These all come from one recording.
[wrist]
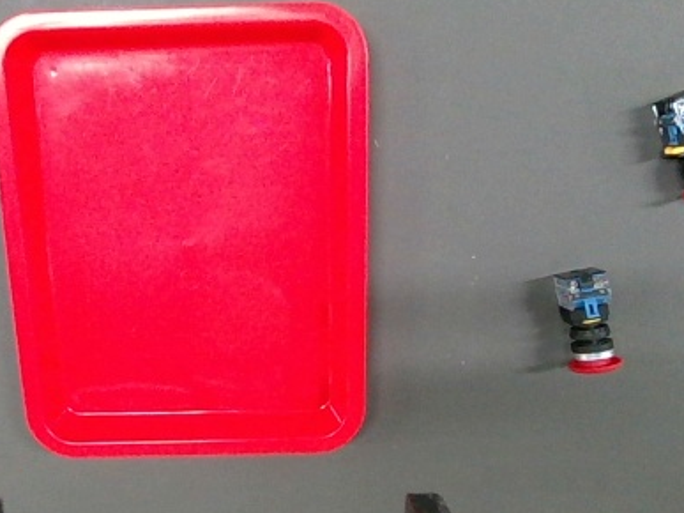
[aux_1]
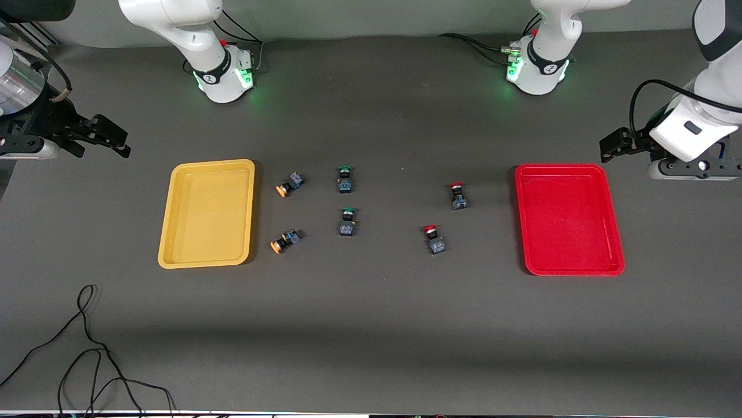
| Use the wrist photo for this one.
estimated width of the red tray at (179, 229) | 26.8 cm |
